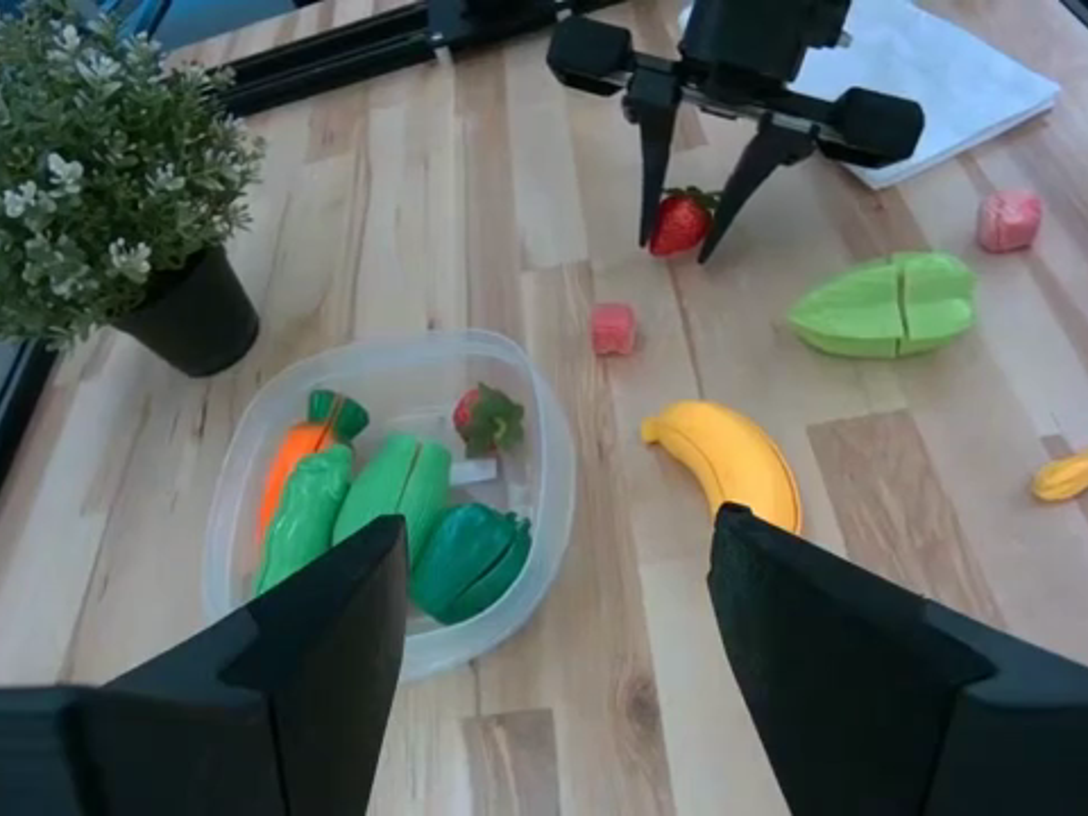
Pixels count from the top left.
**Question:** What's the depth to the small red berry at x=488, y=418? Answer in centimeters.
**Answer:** Its depth is about 36 cm.

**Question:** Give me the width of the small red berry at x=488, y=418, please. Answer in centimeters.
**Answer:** 3 cm or so.

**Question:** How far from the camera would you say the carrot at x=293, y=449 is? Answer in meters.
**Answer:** The camera is 0.37 m from the carrot at x=293, y=449.

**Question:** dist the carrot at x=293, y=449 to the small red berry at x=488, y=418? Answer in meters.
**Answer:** Looks like 0.10 m.

